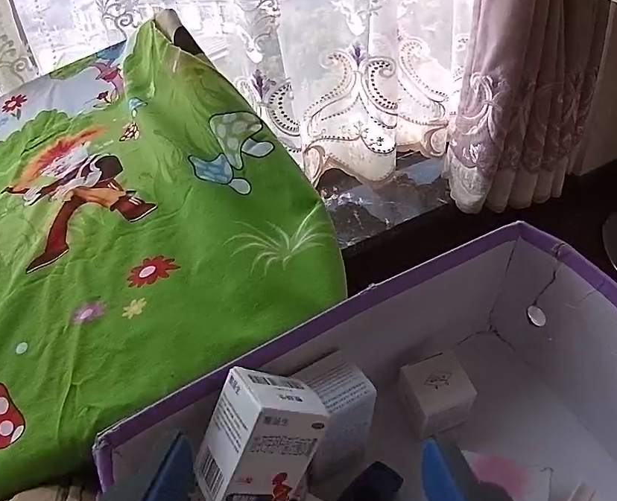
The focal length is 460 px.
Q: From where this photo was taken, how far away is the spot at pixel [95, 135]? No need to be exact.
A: The camera is separated from the spot at pixel [95, 135] by 20 inches.
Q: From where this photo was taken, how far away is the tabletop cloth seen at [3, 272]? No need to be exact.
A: The camera is separated from the tabletop cloth seen at [3, 272] by 13 inches.
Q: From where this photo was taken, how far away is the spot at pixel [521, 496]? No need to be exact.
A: The camera is separated from the spot at pixel [521, 496] by 9 inches.
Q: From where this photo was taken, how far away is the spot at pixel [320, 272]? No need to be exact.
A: The camera is separated from the spot at pixel [320, 272] by 11 inches.
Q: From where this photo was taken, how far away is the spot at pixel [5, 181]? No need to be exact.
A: The camera is separated from the spot at pixel [5, 181] by 18 inches.
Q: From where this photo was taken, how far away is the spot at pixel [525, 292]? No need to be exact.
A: The camera is separated from the spot at pixel [525, 292] by 12 inches.
